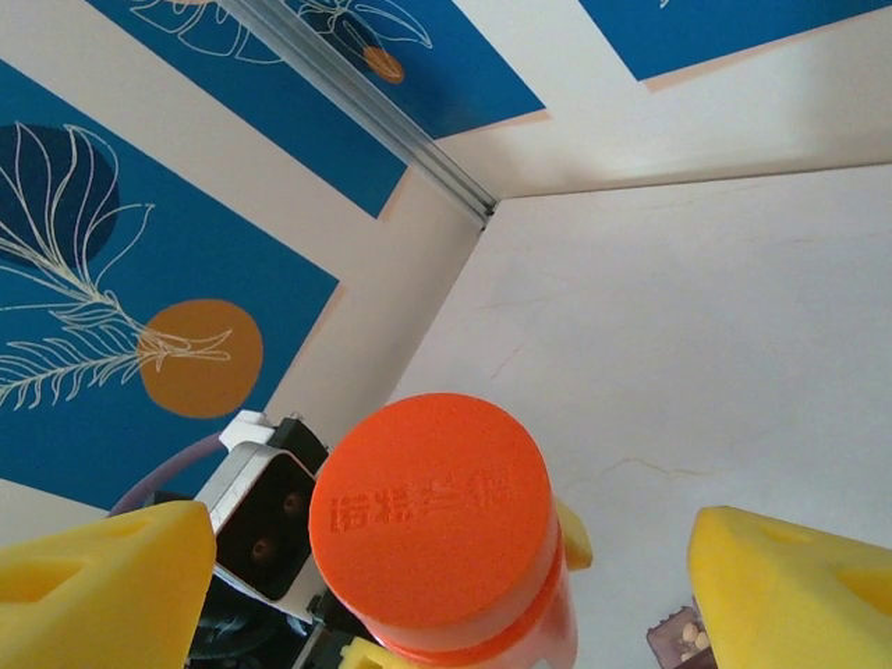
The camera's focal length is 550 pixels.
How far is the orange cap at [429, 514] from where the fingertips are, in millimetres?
about 9 millimetres

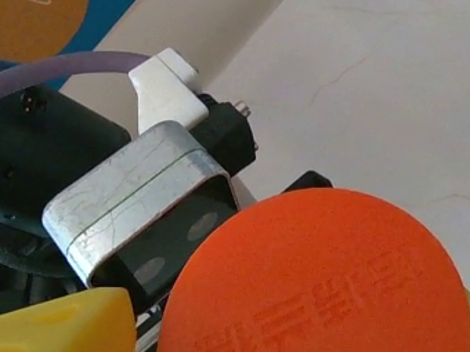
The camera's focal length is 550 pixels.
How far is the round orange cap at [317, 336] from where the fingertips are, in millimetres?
about 13 millimetres

